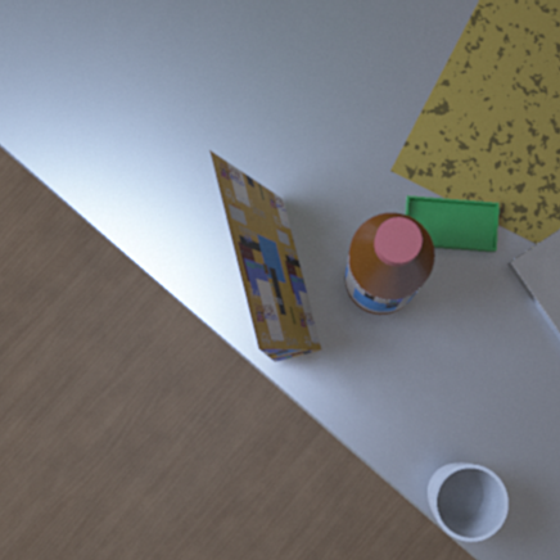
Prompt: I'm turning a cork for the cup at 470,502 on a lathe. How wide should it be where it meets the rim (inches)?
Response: 2 inches

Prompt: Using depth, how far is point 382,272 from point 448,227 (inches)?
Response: 6 inches

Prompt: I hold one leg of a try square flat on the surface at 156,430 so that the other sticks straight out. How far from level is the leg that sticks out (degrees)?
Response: 90°

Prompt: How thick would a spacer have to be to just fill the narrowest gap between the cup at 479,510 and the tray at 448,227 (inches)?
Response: 7 inches

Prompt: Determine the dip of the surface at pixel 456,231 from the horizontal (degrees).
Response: 0°

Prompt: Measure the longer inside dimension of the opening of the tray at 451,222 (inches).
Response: 3 inches

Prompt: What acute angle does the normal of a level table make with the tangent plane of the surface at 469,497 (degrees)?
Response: 90°

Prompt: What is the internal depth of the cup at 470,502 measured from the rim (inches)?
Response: 2 inches

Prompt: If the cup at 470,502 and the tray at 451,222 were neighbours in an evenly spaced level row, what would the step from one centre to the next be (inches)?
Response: 9 inches

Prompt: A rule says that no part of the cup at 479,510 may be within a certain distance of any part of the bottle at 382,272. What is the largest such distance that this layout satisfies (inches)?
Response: 5 inches

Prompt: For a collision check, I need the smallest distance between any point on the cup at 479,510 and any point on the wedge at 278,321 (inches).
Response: 5 inches

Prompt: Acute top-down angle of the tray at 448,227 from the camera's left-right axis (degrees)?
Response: 5°

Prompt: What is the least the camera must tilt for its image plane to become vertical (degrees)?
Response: 80°

